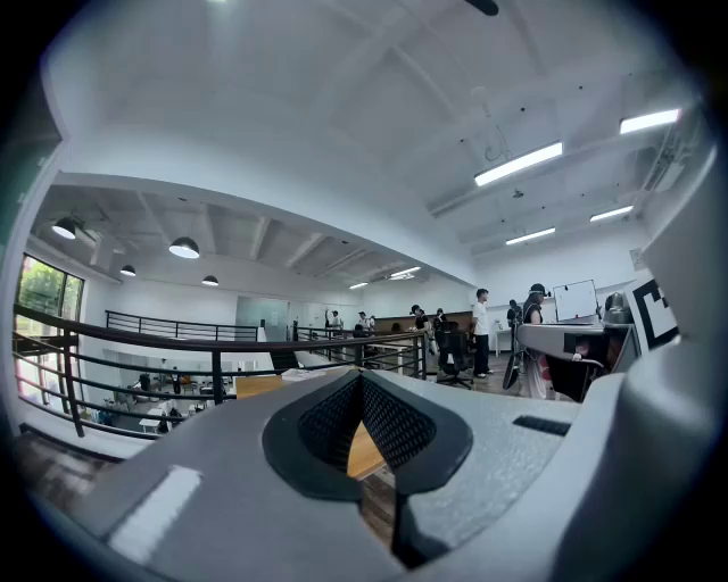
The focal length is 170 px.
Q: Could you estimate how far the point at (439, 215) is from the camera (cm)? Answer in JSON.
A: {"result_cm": 337}
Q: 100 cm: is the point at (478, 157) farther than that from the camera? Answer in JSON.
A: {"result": true}
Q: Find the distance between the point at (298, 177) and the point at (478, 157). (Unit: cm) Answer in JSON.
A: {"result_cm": 275}
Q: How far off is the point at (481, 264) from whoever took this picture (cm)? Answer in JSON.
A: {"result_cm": 499}
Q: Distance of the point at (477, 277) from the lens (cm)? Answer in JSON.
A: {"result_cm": 501}
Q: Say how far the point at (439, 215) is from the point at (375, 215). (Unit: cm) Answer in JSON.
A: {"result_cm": 199}
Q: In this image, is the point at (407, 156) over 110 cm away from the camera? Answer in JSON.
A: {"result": true}
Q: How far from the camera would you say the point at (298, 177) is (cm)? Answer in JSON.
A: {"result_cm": 153}
